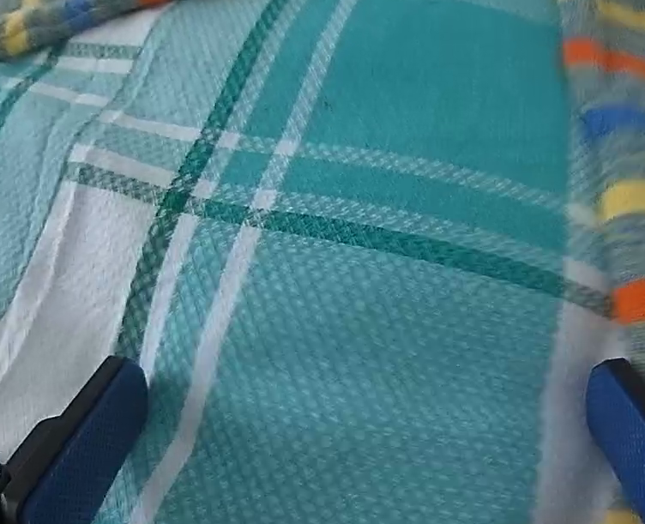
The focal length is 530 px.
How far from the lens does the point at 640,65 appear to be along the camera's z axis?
0.129 m

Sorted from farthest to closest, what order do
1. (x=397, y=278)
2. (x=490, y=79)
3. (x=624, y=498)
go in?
(x=490, y=79), (x=397, y=278), (x=624, y=498)

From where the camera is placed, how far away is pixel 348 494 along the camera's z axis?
0.090 m

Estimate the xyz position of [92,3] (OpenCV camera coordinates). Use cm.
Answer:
(-8.2, -8.7, 15.6)

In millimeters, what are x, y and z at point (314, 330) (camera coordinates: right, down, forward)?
(-2, 14, 105)

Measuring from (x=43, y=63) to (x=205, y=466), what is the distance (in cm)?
14.2

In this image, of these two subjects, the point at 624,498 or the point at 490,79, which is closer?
the point at 624,498

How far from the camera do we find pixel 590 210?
0.363ft

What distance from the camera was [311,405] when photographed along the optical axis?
98 mm

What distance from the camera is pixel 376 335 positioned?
0.103 metres

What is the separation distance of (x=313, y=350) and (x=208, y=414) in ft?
0.080

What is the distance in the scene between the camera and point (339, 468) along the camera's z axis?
0.303ft

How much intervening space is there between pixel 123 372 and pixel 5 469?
0.032 metres

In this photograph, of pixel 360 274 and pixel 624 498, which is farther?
pixel 360 274

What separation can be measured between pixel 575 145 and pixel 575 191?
0.048 ft

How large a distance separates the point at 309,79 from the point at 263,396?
8.4cm

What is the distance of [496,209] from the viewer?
11.3 centimetres

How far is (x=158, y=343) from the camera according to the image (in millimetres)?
107

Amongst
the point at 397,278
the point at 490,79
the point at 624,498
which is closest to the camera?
the point at 624,498

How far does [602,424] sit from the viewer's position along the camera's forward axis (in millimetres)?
86

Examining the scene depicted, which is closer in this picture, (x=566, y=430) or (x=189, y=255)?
(x=566, y=430)

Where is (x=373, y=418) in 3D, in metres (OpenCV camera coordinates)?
(0.009, 0.029, 0.096)

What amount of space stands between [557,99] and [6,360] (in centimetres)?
15.3
